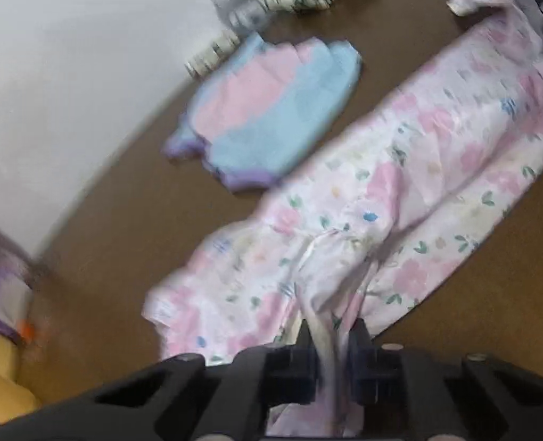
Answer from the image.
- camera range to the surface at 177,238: 352 mm
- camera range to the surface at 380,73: 320 mm
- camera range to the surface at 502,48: 224 mm
